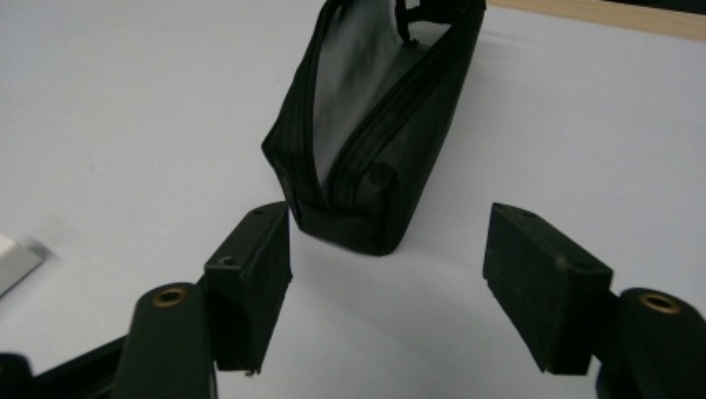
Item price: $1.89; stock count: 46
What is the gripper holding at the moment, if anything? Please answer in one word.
Nothing
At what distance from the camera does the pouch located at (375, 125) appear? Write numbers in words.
Fourteen centimetres.
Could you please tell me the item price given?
It is $1.89.
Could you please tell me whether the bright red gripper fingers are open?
The gripper fingers are open, but they are black rather than bright red.
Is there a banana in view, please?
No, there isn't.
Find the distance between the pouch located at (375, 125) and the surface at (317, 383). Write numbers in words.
Eleven centimetres.
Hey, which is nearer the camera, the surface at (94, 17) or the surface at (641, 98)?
The surface at (641, 98).
